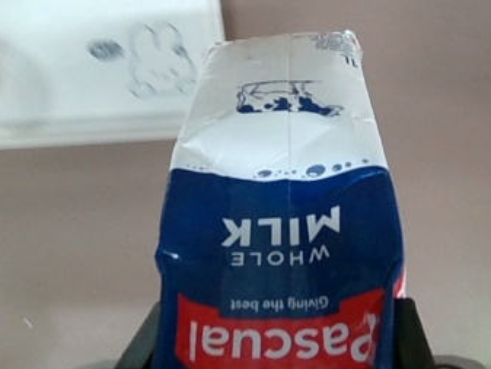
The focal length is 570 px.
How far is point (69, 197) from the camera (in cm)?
54.5
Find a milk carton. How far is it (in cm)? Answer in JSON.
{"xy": [280, 253], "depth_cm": 12.7}
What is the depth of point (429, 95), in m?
0.494
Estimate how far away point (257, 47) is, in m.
0.205
